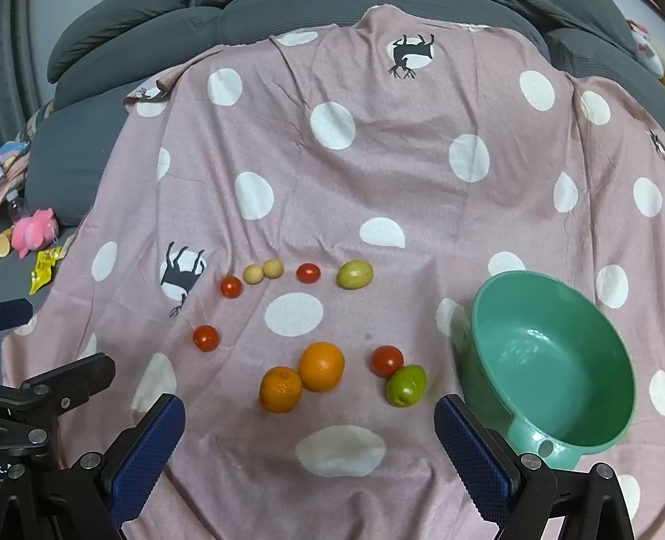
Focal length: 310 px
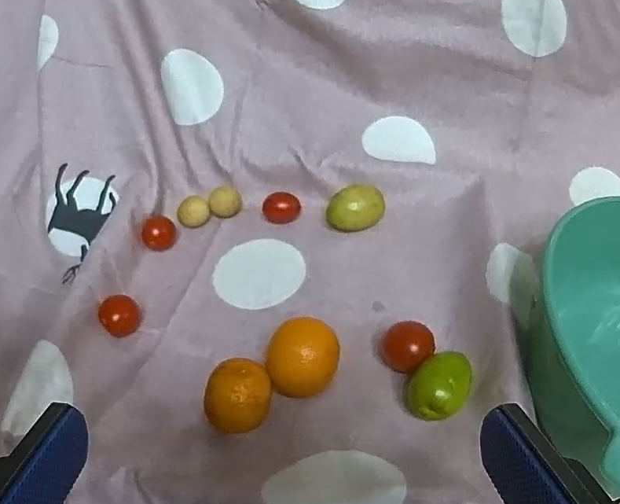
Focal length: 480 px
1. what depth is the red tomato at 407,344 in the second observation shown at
27.5cm
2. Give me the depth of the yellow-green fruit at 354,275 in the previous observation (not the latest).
37.2cm
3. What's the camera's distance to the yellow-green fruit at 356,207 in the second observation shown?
36.6cm
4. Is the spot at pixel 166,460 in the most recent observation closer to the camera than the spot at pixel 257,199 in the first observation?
yep
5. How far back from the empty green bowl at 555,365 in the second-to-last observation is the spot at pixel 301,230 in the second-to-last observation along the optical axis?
13.3cm
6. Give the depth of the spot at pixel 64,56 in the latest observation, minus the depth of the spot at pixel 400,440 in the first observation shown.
17.7cm
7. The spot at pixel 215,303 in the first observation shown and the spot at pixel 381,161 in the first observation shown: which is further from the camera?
the spot at pixel 381,161 in the first observation shown
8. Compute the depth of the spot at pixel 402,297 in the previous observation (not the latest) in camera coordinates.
36.3cm
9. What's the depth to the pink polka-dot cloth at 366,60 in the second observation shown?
40.8cm
